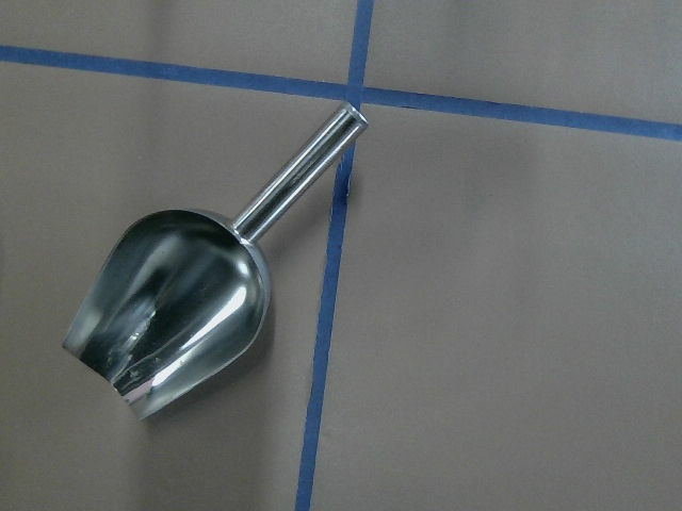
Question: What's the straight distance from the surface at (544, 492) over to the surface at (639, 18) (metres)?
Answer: 0.313

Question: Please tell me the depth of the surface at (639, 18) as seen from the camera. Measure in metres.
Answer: 0.307

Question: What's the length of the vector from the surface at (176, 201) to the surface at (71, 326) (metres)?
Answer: 0.100

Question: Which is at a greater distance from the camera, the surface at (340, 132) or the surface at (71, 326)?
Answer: surface at (71, 326)

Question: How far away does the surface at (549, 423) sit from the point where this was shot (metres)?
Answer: 0.327

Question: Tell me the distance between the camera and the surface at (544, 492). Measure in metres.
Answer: 0.330

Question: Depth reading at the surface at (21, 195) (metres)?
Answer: 0.323

